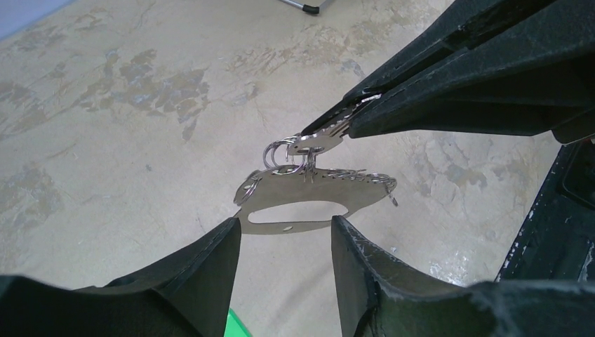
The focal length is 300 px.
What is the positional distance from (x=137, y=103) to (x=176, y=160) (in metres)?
0.106

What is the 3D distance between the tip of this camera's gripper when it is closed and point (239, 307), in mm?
182

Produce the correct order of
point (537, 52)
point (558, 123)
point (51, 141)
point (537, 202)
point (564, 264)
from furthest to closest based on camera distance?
point (51, 141) → point (537, 202) → point (564, 264) → point (558, 123) → point (537, 52)

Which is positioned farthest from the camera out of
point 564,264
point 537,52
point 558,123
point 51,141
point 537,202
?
point 51,141

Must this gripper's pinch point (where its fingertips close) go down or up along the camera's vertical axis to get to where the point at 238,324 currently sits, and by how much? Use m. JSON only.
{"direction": "down", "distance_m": 0.117}

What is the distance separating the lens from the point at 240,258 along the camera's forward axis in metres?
0.307

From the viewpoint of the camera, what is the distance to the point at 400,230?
323 millimetres

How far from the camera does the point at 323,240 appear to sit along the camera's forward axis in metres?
0.317

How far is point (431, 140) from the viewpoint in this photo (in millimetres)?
373

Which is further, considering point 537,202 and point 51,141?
point 51,141

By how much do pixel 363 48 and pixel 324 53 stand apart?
0.190 ft

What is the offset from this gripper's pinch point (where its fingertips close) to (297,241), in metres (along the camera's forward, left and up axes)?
(0.168, -0.003, -0.048)

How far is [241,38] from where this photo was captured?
0.444 metres

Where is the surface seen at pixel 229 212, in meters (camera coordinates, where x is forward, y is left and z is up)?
(0.329, 0.079, -0.045)

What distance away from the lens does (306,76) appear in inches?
16.31

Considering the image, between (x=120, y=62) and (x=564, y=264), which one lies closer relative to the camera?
(x=564, y=264)

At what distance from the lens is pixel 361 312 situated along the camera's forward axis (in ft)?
0.251

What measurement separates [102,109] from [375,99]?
0.401m

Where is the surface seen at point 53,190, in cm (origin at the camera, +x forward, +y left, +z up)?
(33.6, 28.0, -2.2)

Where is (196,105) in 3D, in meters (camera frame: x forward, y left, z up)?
(0.390, 0.137, 0.085)

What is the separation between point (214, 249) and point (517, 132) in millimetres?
124

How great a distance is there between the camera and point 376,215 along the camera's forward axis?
33.0cm

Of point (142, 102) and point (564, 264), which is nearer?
point (564, 264)

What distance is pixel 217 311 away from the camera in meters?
0.102

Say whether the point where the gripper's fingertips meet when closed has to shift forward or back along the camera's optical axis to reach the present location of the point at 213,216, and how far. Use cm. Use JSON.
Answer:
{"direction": "forward", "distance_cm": 17.8}

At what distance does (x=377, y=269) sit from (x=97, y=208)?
1.136ft

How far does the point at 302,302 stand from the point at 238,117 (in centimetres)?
23.1
